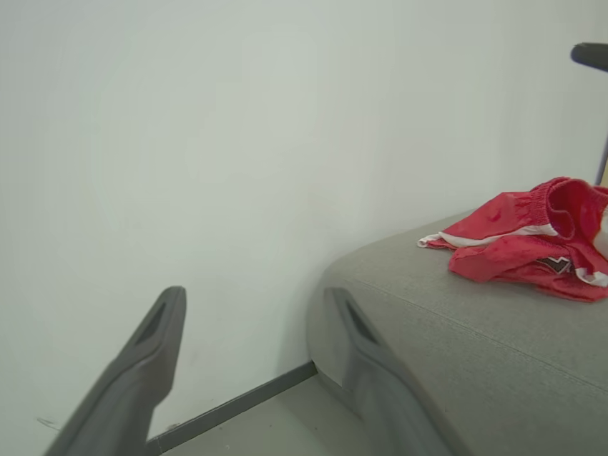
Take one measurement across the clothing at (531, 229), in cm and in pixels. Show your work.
Actual size ≈ 12.8 cm
Edges: (522, 281), (540, 184)
Size in pixels = √((540 − 522)² + (281 − 184)²) = 99 px
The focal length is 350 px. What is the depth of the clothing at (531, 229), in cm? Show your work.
Depth = focal length × actual size / size in pixels = 350 × 12.8 / 99 = 45.3 cm
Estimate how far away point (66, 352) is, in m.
0.51
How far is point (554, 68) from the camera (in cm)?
96.4
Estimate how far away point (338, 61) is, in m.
0.61
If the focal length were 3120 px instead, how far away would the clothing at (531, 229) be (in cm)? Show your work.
Depth = focal length × actual size / size in pixels = 3120 × 12.8 / 99 = 403.4 cm
